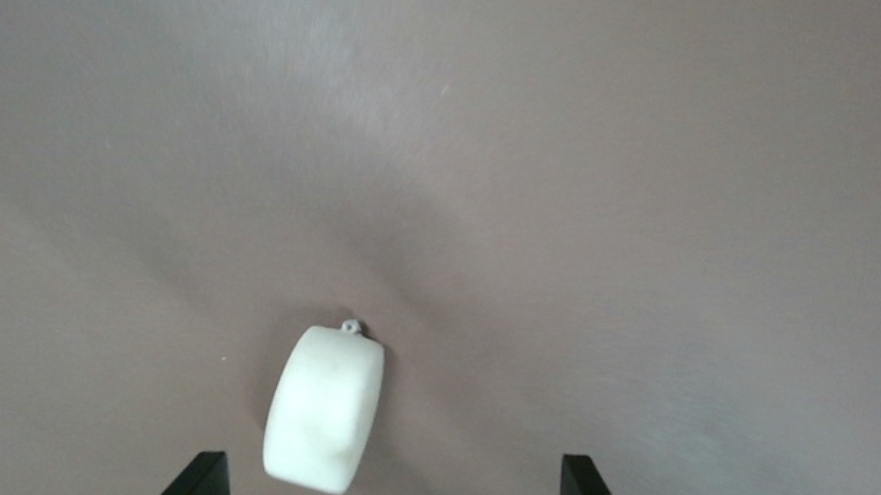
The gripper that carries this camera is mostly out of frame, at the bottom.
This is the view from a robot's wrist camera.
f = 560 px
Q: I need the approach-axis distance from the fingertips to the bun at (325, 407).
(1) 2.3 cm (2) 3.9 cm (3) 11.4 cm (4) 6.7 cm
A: 2
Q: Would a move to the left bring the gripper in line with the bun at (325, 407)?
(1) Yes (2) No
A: 1
